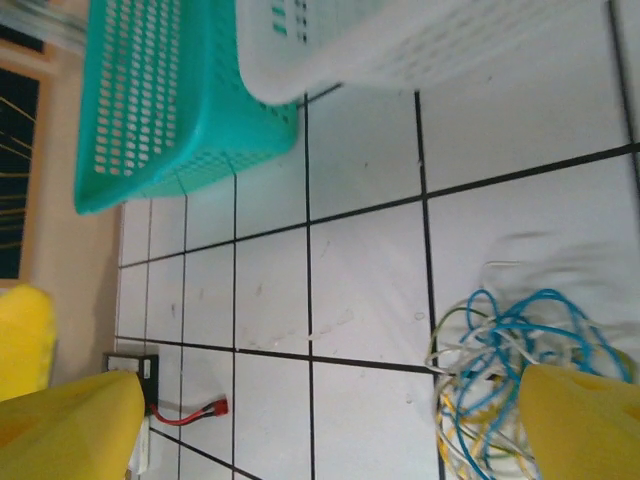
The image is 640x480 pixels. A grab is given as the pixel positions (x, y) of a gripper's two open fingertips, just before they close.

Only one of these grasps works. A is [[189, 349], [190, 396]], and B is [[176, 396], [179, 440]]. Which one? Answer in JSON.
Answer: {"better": "B", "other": "misses"}

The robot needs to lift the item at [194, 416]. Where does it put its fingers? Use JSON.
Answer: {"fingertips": [[184, 406], [185, 435]]}

